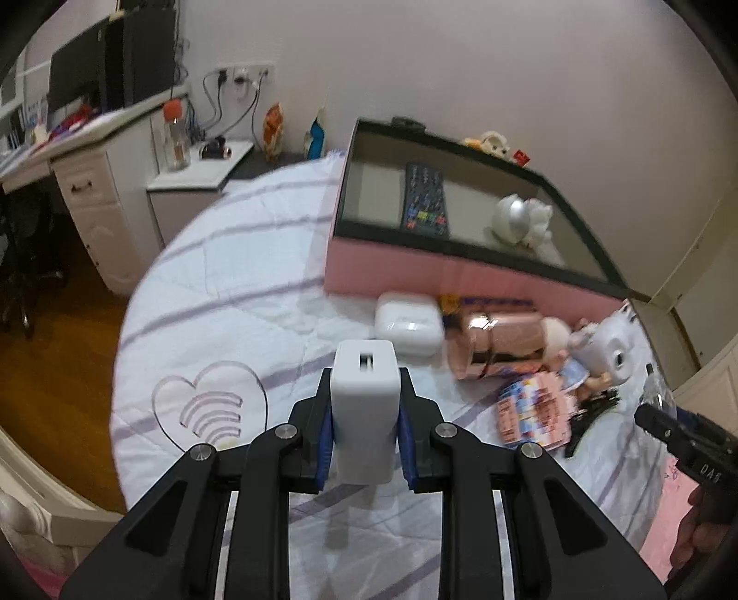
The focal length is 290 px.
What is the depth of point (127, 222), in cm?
65.0
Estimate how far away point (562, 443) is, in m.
0.129
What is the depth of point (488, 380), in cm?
16.7
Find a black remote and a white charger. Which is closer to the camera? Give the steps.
Black remote: pixel (424, 211), depth ~ 25.0 cm
White charger: pixel (365, 375), depth ~ 8.7 cm
Compare the depths: 8.7 < 25.0
Answer: white charger
